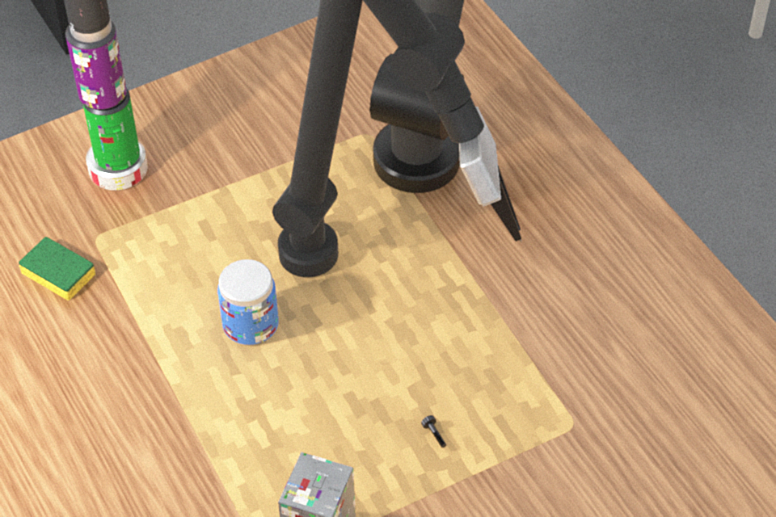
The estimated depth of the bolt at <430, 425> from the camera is 2.11 m.
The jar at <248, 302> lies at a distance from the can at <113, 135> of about 0.35 m.
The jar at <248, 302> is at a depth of 2.14 m.
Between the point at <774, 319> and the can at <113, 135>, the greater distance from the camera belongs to the point at <774, 319>.
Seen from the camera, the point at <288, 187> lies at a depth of 2.21 m.
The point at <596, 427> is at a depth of 2.12 m.
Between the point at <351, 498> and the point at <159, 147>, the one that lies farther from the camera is the point at <159, 147>.
